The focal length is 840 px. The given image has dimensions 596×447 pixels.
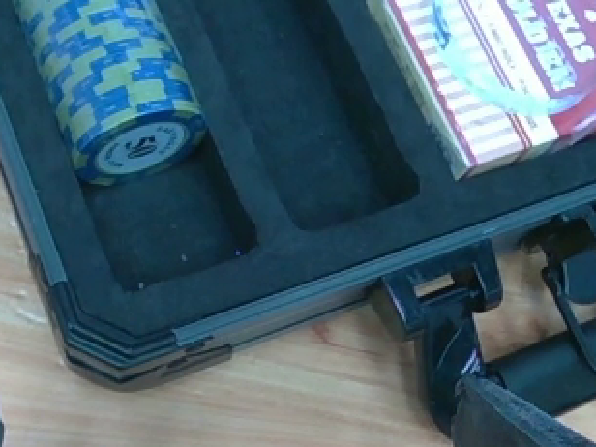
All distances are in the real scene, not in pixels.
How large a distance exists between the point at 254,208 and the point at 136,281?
4.1 cm

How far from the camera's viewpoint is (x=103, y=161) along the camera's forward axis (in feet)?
0.76

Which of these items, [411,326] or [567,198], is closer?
[411,326]

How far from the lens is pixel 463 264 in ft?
0.81

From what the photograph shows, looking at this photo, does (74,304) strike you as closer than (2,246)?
Yes

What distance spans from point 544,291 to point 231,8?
14.6 centimetres

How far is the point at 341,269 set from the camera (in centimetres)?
23.2

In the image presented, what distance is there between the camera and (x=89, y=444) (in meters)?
0.25

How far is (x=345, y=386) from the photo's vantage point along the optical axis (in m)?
0.27

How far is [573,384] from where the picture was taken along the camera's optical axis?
0.27m

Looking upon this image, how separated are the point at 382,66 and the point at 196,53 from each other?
5.7cm

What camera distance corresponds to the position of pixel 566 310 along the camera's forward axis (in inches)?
10.82

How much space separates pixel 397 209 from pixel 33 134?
10.4 centimetres

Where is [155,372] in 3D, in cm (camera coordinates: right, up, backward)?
(-4.3, -4.5, -24.6)

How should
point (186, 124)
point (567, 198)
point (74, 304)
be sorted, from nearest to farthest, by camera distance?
point (74, 304), point (186, 124), point (567, 198)

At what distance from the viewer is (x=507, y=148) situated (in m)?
0.25

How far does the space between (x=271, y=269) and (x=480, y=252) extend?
0.208 ft

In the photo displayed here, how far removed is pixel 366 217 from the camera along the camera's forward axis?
0.787ft

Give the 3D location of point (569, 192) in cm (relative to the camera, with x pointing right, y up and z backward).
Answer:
(8.1, 0.9, -25.9)

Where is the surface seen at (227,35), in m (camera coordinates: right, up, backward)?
(-0.023, 0.060, -0.274)

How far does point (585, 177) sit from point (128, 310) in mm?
144

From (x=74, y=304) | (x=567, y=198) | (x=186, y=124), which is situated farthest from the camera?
(x=567, y=198)
